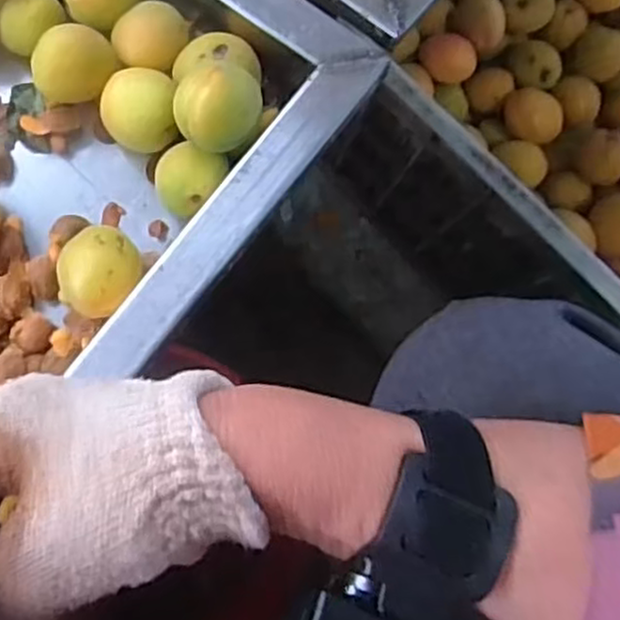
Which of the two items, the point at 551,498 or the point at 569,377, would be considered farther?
the point at 569,377

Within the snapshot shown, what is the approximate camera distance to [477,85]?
2.049 ft

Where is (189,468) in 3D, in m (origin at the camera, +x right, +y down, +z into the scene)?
(-0.038, 0.047, 0.228)

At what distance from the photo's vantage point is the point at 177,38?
0.358 meters

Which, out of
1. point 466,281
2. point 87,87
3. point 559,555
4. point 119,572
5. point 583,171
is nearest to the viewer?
point 119,572

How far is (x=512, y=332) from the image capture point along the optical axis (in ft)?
1.063

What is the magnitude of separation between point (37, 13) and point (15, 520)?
26.1cm

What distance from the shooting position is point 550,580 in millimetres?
249

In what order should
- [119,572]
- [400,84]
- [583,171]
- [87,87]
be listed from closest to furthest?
[119,572]
[87,87]
[400,84]
[583,171]

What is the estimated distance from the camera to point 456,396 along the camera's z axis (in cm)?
31.6

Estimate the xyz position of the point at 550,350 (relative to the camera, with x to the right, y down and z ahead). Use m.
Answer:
(0.094, 0.014, 0.319)

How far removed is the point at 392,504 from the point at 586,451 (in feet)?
0.224

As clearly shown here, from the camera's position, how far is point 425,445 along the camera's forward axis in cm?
25.3

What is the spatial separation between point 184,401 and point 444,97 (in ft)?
1.513

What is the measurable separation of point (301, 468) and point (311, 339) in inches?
21.51

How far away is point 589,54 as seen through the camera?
2.019ft

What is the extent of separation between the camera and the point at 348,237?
2.587 ft

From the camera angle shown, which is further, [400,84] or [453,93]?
[453,93]

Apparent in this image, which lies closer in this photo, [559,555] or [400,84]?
[559,555]

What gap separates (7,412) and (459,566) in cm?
15.0

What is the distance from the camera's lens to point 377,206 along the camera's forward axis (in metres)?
0.753

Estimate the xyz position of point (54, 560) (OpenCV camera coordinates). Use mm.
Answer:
(-76, 73, 217)

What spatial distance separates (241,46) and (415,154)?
11.29 inches
